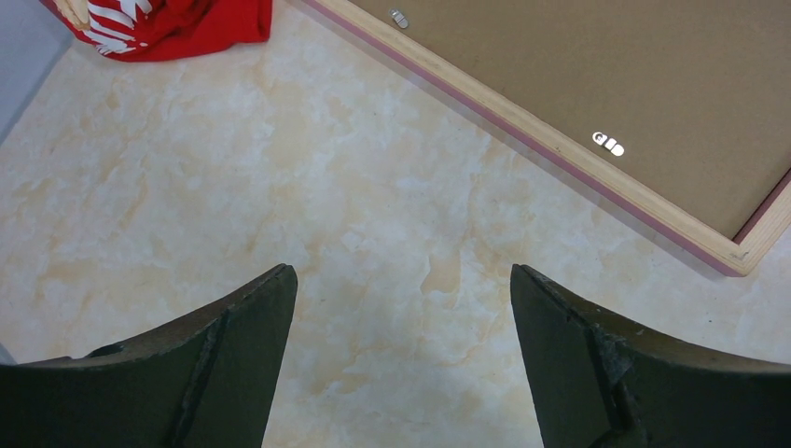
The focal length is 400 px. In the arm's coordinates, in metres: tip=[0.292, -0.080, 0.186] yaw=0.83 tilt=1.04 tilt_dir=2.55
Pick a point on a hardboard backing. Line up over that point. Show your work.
Hardboard backing: at (660, 74)
Going straight down, the gripper lands at: (459, 281)
Offset right in the image ≈ 0.152 m
Offset up in the image ≈ 0.150 m
Image right, in the arm's axes = (cos(yaw), sin(yaw)) = (cos(0.83), sin(0.83)) = (0.675, 0.738)
Image up, in the arm's axes = (-sin(yaw), cos(yaw)) = (-0.738, 0.675)
Move = offset right · image right + offset up · image up = 0.152 · (0.675, 0.738) + 0.150 · (-0.738, 0.675) = (-0.008, 0.213) m
New position = tip + move = (0.292, -0.080) + (-0.008, 0.213) = (0.284, 0.133) m
Length of the move = √((-0.008)² + 0.213²) = 0.213 m
Lined up before moving (within 0.02 m)? 0.213 ≥ 0.02, so no
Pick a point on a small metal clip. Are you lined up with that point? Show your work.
Small metal clip: at (399, 19)
Going straight down, the gripper lands at: (459, 281)
Offset right in the image ≈ -0.043 m
Offset up in the image ≈ 0.218 m
Image right, in the arm's axes = (cos(yaw), sin(yaw)) = (cos(0.83), sin(0.83)) = (0.675, 0.738)
Image up, in the arm's axes = (-sin(yaw), cos(yaw)) = (-0.738, 0.675)
Move = offset right · image right + offset up · image up = -0.043 · (0.675, 0.738) + 0.218 · (-0.738, 0.675) = (-0.190, 0.115) m
New position = tip + move = (0.292, -0.080) + (-0.190, 0.115) = (0.102, 0.035) m
Length of the move = √((-0.190)² + 0.115²) = 0.222 m
Lined up (within 0.02 m)? 0.222 ≥ 0.02, so no
